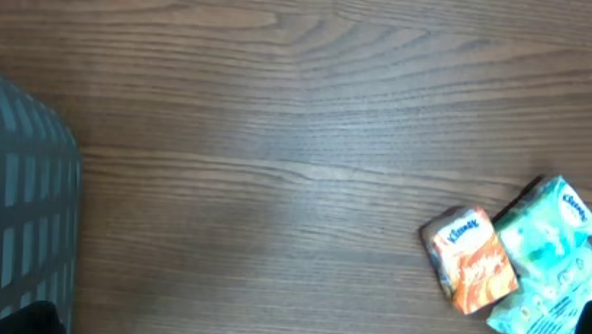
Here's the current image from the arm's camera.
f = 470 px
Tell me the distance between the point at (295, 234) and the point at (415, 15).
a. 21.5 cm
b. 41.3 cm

a. 21.5 cm

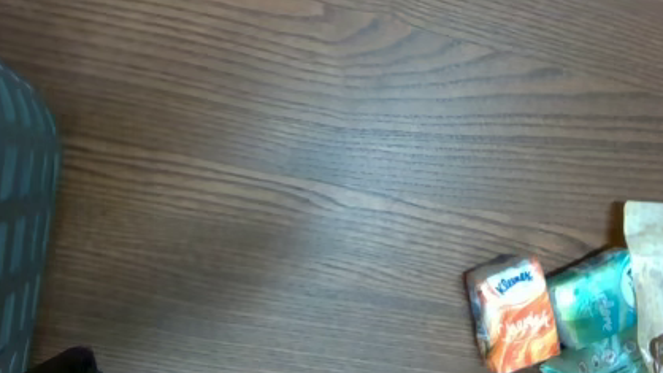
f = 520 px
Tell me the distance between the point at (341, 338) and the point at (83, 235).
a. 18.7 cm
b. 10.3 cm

a. 18.7 cm

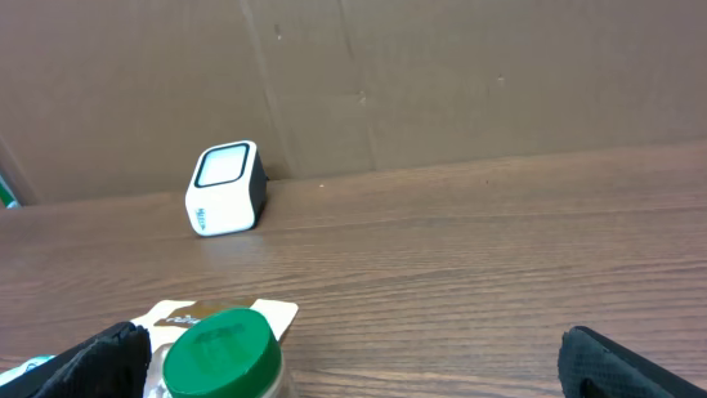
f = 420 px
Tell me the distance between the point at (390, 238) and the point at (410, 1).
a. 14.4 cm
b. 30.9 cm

b. 30.9 cm

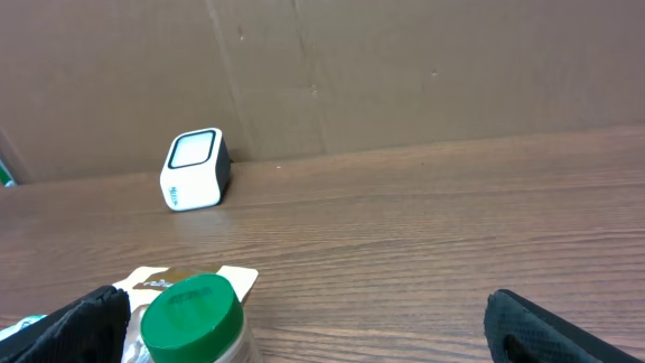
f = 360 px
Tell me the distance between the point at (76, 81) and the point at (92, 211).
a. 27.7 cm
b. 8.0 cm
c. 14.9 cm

a. 27.7 cm

